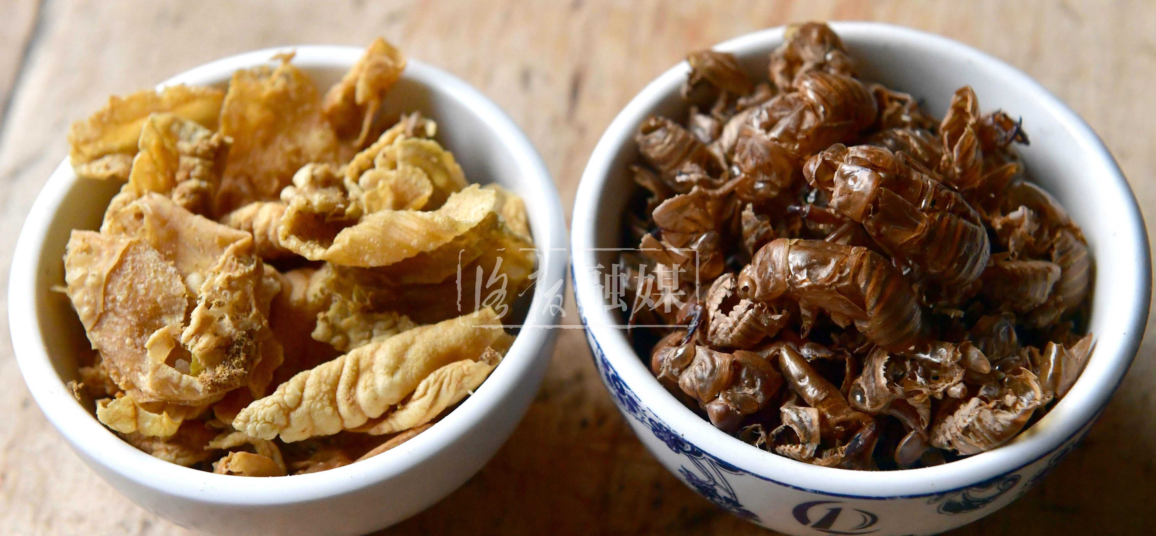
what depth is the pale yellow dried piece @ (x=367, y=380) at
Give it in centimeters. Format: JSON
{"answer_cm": 25}
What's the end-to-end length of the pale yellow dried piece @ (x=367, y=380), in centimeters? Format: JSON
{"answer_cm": 5}
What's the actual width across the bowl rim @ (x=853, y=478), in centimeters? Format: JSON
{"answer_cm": 11}
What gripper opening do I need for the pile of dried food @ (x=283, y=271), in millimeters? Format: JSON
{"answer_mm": 94}
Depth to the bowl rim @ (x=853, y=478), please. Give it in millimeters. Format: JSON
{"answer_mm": 230}
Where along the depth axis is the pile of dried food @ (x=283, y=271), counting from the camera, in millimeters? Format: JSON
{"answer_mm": 275}
